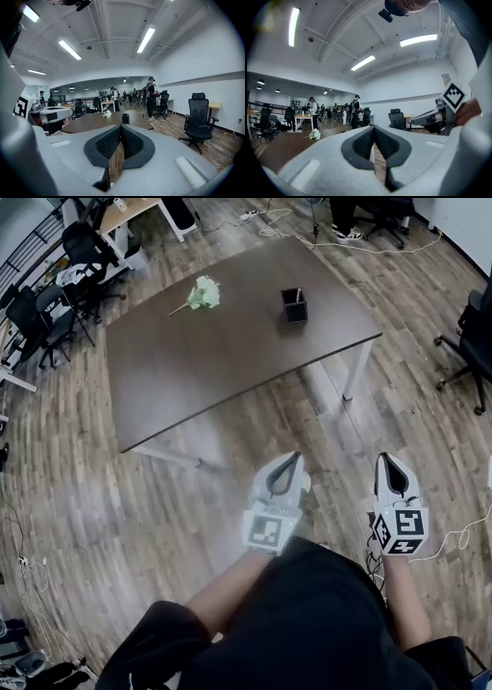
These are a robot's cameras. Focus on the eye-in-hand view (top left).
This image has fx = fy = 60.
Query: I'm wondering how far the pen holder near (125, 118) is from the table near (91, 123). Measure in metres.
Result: Looks like 0.52 metres.
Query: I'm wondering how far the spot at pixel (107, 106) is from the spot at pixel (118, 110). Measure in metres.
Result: Looks like 1.79 metres.
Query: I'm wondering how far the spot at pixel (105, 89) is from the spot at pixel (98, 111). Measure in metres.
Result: Looks like 2.34 metres.
